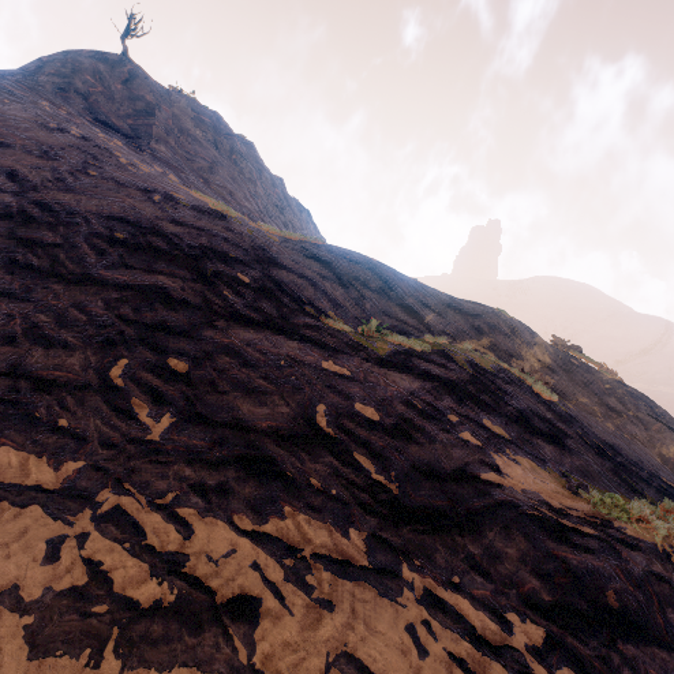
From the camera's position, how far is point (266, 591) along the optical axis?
3743 millimetres

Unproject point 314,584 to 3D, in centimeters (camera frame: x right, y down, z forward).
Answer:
(-21, 211, 395)

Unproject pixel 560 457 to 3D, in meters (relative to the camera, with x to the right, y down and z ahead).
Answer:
(4.04, 2.15, 8.45)

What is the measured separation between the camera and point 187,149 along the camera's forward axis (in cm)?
2713

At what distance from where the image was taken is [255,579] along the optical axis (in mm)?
3816

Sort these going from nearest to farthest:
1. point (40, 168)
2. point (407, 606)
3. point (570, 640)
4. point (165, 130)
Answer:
point (407, 606) → point (570, 640) → point (40, 168) → point (165, 130)

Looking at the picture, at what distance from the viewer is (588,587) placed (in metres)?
4.85

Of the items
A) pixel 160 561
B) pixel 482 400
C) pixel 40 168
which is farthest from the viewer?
pixel 40 168

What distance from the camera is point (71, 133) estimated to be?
1564cm

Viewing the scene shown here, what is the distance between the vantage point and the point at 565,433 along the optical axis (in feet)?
31.5

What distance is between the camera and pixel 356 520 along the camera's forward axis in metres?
4.92

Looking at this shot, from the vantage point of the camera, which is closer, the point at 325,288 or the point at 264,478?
the point at 264,478

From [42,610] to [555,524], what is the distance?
5197mm

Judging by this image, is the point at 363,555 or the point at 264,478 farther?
the point at 264,478

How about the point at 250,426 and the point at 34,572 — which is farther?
the point at 250,426

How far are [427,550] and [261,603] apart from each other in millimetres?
2022

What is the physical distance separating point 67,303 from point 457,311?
38.9 feet

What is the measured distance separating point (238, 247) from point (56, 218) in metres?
4.29

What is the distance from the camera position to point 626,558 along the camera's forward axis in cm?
523

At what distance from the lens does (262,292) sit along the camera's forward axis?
9.77 m

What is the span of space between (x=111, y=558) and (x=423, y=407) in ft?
17.1

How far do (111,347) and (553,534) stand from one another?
6.42 meters

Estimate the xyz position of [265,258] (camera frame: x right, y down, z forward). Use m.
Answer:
(-1.95, -2.16, 11.54)
